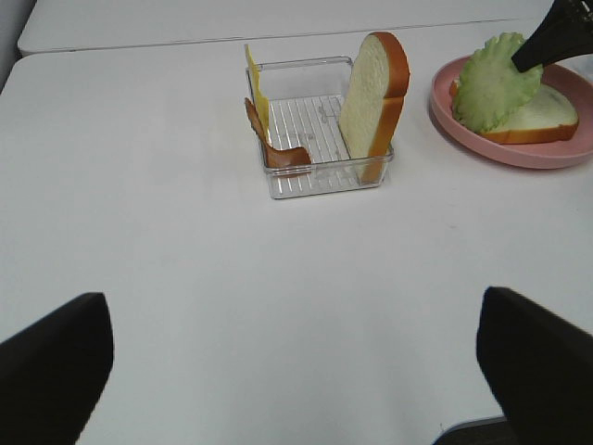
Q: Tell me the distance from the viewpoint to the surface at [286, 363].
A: 0.364 meters
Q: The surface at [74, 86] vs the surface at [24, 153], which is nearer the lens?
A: The surface at [24, 153]
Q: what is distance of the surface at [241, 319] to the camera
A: 0.388 meters
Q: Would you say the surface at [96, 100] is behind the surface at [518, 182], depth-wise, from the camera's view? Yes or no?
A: Yes
